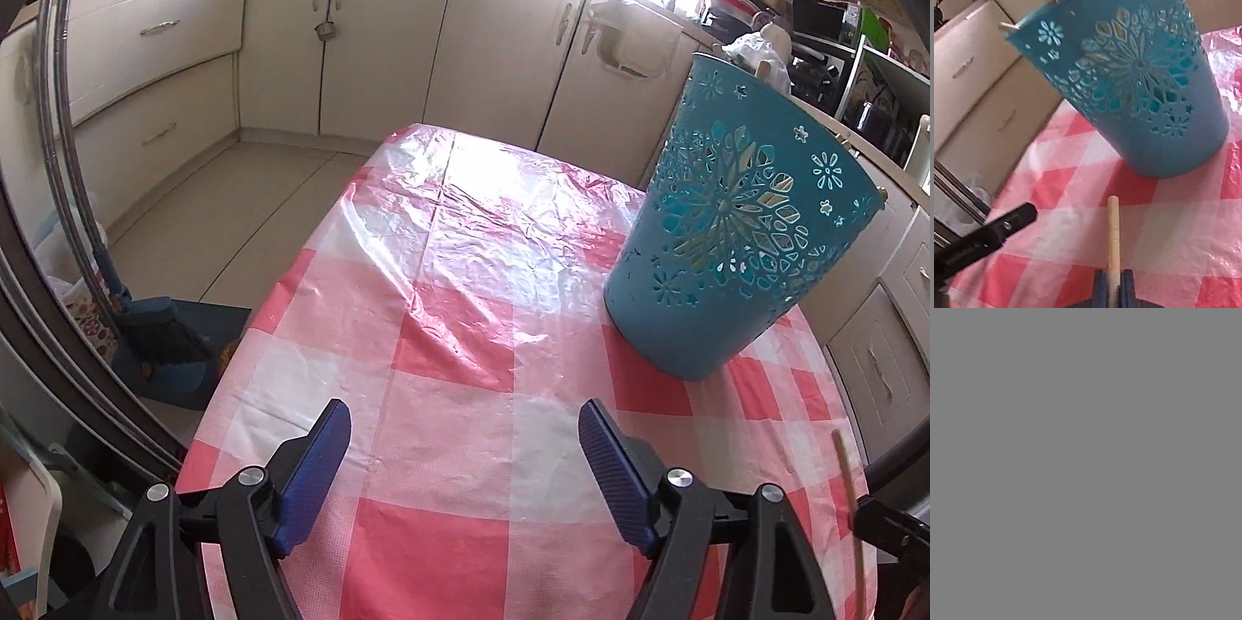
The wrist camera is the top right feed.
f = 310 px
Q1. How far is the teal cut-out basket at (1139, 81) from me, looking through this camera? Reply in plain English.
A1. 183mm, roughly.

Q2. distance camera the thin wooden stick at (1113, 231)
Reply in plain English.
A2. 147mm, roughly.

Q3. Could you check if the spot at pixel (1142, 123) is closer to the camera than 300mm? Return a boolean.
A3. true

Q4. So how far away from us is the spot at pixel (1090, 235) in this picture? Reply in plain English.
A4. About 246mm.

Q5. For my depth test, please say which of the spot at pixel (1008, 123) and the spot at pixel (1205, 8) is the farther object. Reply in plain English.
A5. The spot at pixel (1008, 123), I'd say.

Q6. For this image, is the spot at pixel (959, 21) less than 860mm away from the camera? Return a boolean.
A6. false

Q7. How far is the spot at pixel (1138, 32) from me, looking through this camera? Reply in plain English.
A7. Depth: 164mm.

Q8. Camera-to-spot at pixel (1165, 86) range? Reply in plain English.
A8. That's 187mm.

